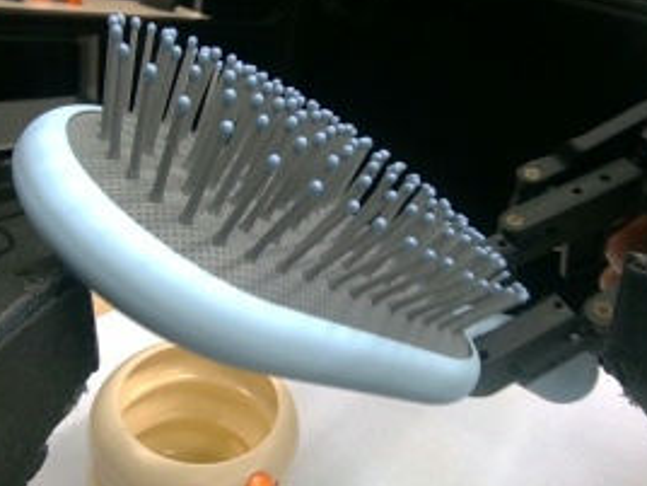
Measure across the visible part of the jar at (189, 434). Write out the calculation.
Physical span ≈ 9.6 cm
Opposite edges: (88, 434), (298, 434)
Apparent span = 298 - 88 = 210 px
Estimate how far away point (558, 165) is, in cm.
18.6
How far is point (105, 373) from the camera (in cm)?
38.0
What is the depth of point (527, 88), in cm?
118.1
